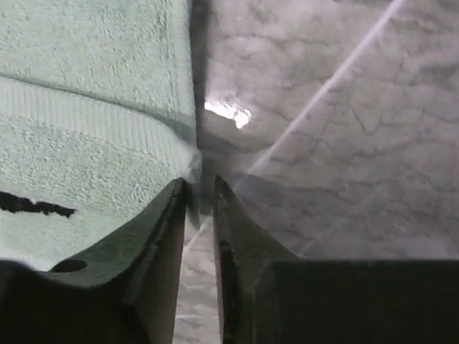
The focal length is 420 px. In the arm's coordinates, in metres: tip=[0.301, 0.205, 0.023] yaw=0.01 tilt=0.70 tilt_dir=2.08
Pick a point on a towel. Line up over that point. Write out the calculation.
Towel: pixel (25, 99)
Where the gripper would land: (205, 184)
Offset right in the picture: about -0.076 m
Offset up in the picture: about 0.029 m
Picture right, in the arm's axes = (cos(yaw), sin(yaw)) = (cos(0.01), sin(0.01)) = (1.000, 0.010)
Picture up, in the arm's axes = (-sin(yaw), cos(yaw)) = (-0.010, 1.000)
Move = offset right * picture right + offset up * picture up = -0.076 * (1.000, 0.010) + 0.029 * (-0.010, 1.000) = (-0.076, 0.028) m
Goal = tip + move = (0.301, 0.205) + (-0.076, 0.028) = (0.225, 0.233) m
Length of the move = sqrt((-0.076)^2 + 0.028^2) = 0.081 m
Lined up before moving (within 0.02 m)? 0.081 >= 0.02, so no
